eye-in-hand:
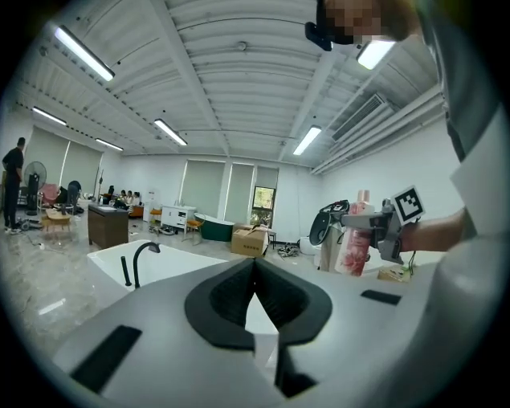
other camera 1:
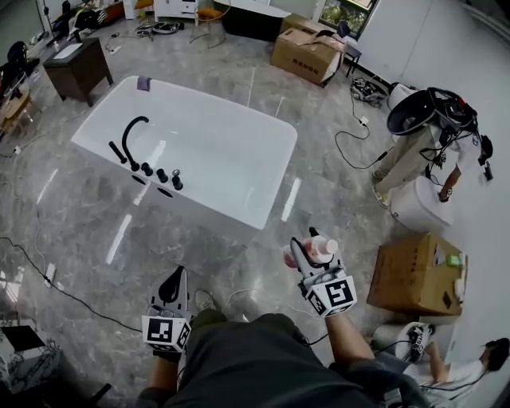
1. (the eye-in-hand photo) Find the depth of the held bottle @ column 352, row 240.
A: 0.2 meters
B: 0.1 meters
A
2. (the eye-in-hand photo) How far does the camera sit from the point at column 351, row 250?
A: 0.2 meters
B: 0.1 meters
A
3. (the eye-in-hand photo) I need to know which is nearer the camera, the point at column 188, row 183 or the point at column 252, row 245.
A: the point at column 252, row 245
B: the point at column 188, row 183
A
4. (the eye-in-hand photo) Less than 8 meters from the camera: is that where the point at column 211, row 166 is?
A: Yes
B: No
A
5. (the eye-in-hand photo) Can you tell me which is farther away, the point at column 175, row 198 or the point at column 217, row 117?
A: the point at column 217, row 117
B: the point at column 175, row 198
B
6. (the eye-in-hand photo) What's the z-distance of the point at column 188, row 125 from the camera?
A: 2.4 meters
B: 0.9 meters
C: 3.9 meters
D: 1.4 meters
A
